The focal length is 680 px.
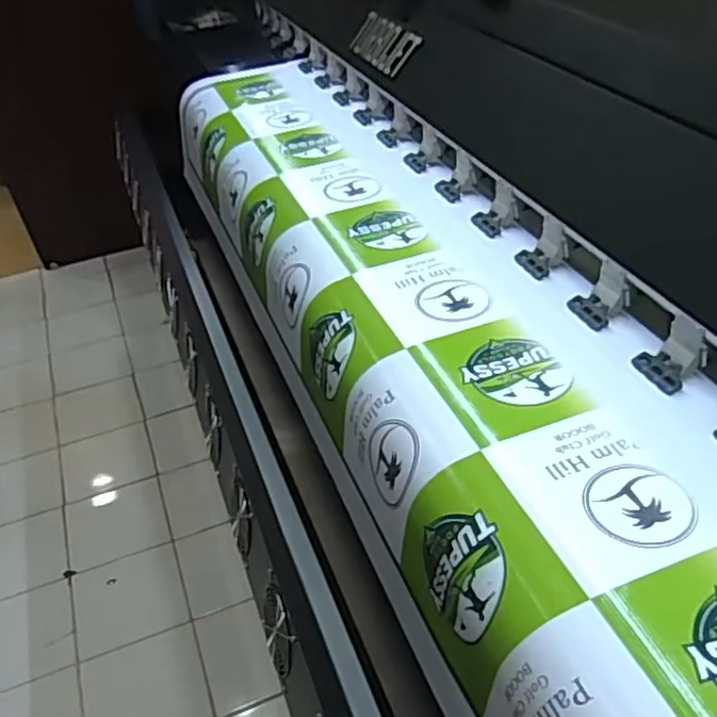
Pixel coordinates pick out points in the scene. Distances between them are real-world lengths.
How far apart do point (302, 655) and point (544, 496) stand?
334 mm

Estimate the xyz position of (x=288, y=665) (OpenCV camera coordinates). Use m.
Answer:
(-0.085, 0.378, 0.785)

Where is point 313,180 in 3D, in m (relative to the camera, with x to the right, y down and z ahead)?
(-0.081, -0.316, 1.348)

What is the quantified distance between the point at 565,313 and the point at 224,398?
1.792 ft

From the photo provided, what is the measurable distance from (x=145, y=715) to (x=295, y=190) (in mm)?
1311

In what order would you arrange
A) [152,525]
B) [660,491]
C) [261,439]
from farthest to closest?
[152,525]
[261,439]
[660,491]

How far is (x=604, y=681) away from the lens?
0.505m

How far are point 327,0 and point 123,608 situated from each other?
5.358 ft

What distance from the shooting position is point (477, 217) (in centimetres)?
113.1

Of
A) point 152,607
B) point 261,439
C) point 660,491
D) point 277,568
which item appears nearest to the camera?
point 660,491

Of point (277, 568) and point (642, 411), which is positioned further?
point (277, 568)

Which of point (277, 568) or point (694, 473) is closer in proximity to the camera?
point (694, 473)

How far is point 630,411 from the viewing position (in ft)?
2.511

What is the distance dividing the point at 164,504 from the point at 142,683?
63.3 cm

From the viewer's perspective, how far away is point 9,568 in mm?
2078

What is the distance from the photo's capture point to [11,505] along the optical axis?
7.605 feet

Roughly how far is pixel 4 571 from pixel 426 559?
6.063 ft

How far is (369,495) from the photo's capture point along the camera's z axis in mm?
849

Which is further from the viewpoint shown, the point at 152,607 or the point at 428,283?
the point at 152,607

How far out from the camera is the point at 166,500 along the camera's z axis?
222.4 cm

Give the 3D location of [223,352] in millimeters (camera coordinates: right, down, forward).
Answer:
(-229, 3, 1190)

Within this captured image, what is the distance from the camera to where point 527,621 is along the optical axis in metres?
0.579

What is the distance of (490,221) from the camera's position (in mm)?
1115
